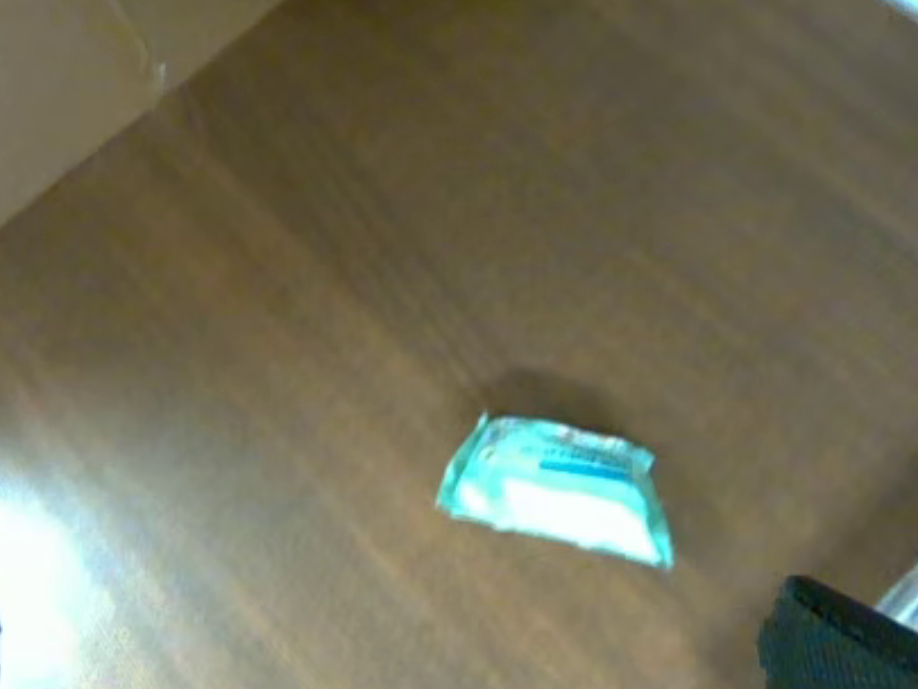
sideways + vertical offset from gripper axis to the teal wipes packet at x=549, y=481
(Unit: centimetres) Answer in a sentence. In gripper coordinates, pointing the fingers straight at the teal wipes packet at x=549, y=481 calls for a shift of 8 cm right and 16 cm down.
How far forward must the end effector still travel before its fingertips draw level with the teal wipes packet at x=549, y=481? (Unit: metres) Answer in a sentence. The forward distance from the fingertips along the gripper's pointing direction to the teal wipes packet at x=549, y=481 is 0.25 m.
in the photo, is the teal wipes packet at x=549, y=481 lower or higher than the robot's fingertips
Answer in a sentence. The teal wipes packet at x=549, y=481 is higher in the photo.
